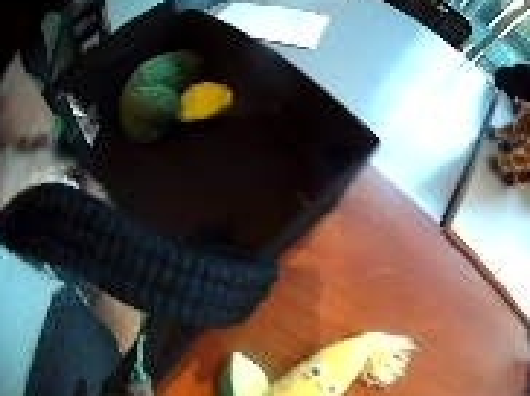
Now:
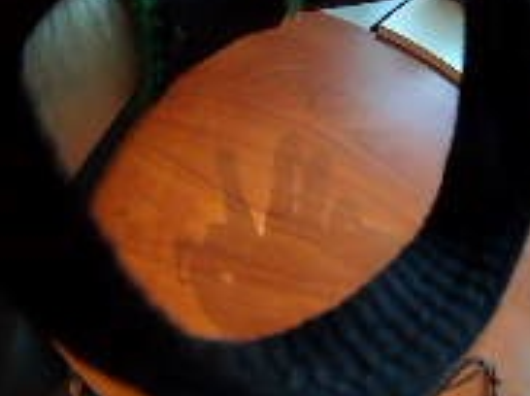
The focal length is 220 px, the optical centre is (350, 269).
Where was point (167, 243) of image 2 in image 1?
out of view
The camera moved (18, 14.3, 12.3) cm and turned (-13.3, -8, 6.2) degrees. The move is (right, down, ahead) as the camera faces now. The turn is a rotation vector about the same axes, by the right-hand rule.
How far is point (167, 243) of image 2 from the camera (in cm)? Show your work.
Match in image 1: out of view, so can't triangulate
Depth by eye ≈ 16.2 cm
